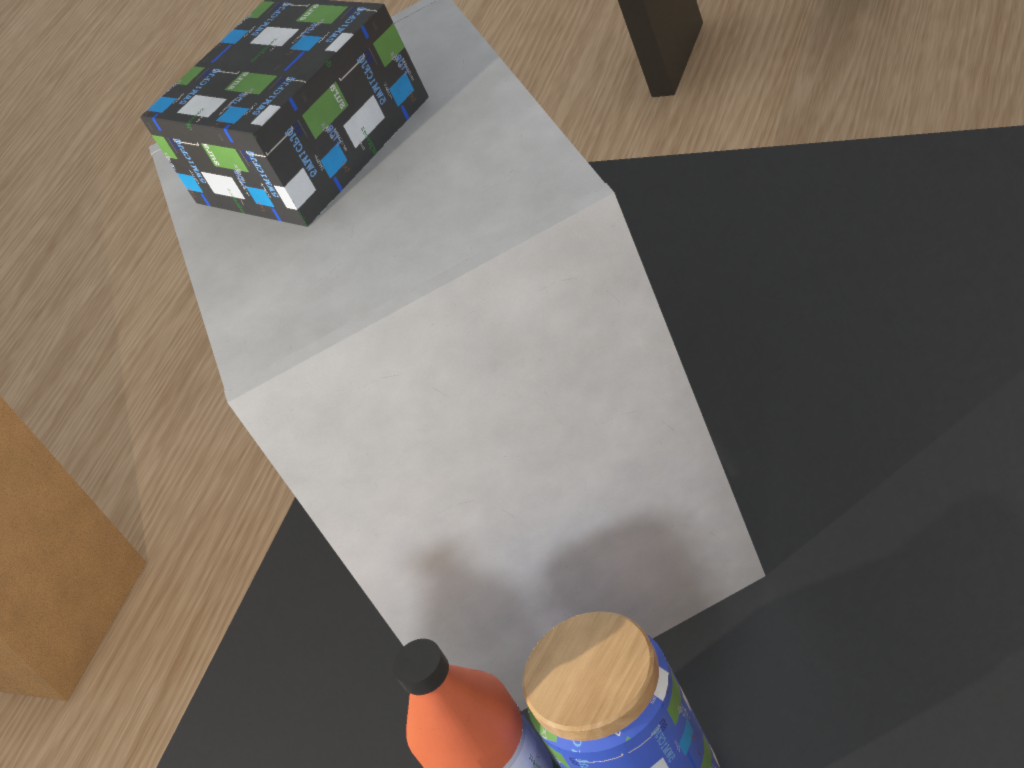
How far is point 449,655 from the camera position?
958 mm

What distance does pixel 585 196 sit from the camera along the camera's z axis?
0.791m

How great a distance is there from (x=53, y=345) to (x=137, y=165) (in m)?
0.580

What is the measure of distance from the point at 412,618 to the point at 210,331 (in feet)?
0.776

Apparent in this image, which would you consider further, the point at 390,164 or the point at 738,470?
the point at 738,470

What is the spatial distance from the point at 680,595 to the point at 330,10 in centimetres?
46.8

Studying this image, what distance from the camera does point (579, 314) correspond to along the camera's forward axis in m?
0.825

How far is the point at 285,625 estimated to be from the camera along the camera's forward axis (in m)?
1.160

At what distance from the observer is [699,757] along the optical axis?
2.880 feet

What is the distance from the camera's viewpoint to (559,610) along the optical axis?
0.969 metres

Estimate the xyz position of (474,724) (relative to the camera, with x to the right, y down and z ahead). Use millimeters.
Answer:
(-22, 199, 822)

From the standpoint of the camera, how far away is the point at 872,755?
89.8 cm

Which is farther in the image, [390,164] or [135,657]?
[135,657]

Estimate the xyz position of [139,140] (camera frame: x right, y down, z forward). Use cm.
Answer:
(-86.4, -56.5, 325.6)

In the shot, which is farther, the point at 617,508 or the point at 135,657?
the point at 135,657

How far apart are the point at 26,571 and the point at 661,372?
4.623ft

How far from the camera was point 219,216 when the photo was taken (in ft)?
3.017
